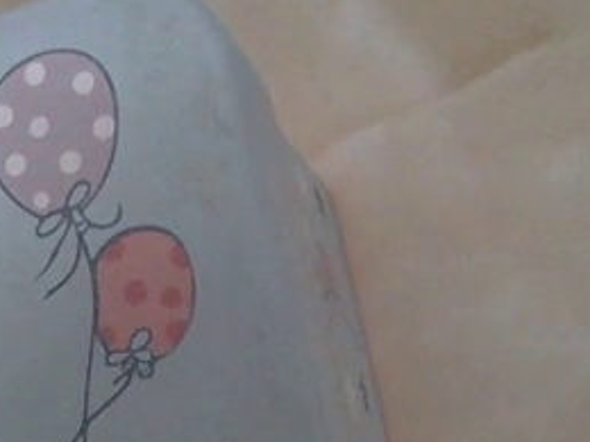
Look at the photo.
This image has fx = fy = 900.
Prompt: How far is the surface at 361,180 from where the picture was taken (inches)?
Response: Roughly 6 in.

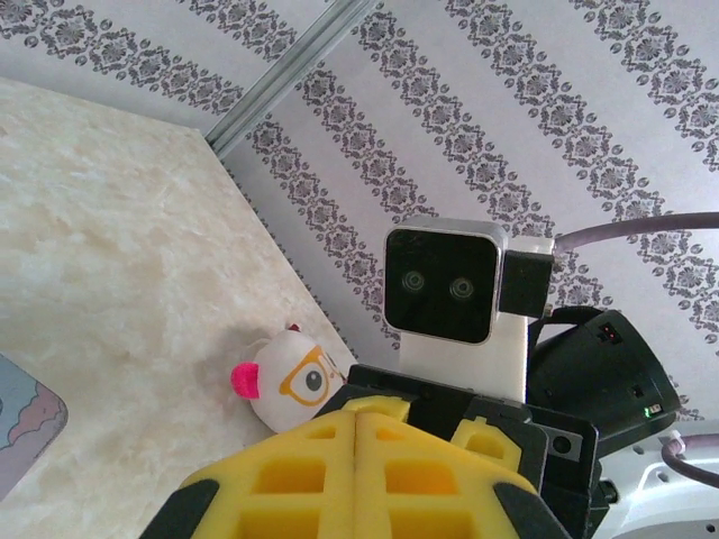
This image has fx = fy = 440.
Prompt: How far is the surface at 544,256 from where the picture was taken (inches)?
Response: Roughly 6 in.

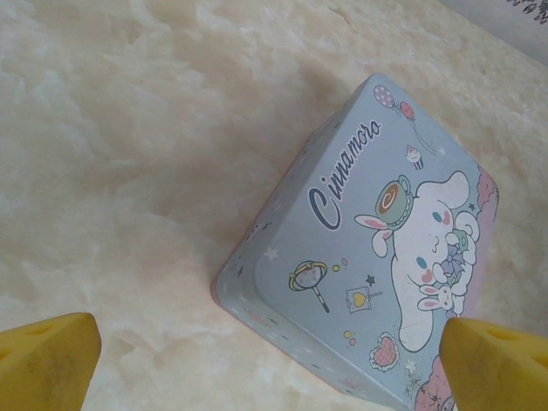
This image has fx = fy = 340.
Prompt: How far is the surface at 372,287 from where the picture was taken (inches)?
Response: Roughly 7 in.

